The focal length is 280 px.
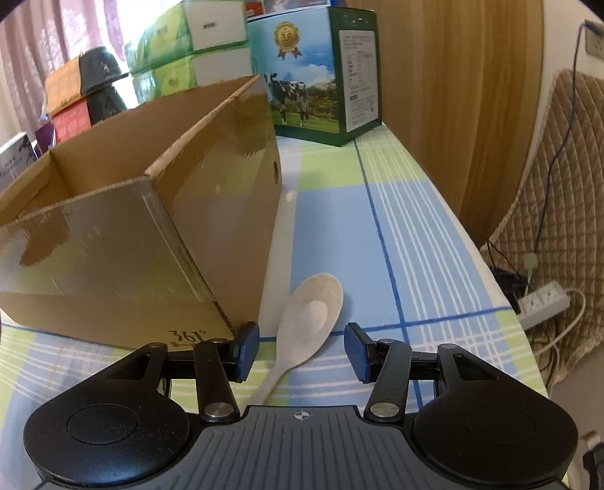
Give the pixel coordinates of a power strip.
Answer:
[544, 303]

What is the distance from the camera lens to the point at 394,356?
84 mm

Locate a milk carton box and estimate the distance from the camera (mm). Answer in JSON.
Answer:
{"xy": [321, 75], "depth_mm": 307}

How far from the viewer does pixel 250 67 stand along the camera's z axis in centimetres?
32.6

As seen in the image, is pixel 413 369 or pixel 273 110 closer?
pixel 413 369

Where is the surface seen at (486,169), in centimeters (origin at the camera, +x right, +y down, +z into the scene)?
(47.1, -23.5, 58.2)

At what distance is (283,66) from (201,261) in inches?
13.80

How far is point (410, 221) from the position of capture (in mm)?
245

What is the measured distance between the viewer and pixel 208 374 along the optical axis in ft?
0.24

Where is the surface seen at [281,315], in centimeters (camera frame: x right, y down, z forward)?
(-1.5, 3.8, 19.2)

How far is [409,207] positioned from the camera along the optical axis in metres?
0.26

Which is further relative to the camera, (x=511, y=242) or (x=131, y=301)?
(x=511, y=242)

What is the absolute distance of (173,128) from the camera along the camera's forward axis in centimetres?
26.0

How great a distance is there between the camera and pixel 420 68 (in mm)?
422

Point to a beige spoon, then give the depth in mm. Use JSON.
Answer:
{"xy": [306, 320], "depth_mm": 175}

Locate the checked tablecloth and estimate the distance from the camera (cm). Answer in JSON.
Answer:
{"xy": [415, 245], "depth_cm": 22.4}

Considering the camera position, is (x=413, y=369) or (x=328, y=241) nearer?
(x=413, y=369)

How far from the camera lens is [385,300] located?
191mm

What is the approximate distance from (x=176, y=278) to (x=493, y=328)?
0.20 meters

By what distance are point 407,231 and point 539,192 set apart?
513 millimetres

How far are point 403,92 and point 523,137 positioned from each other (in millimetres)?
373
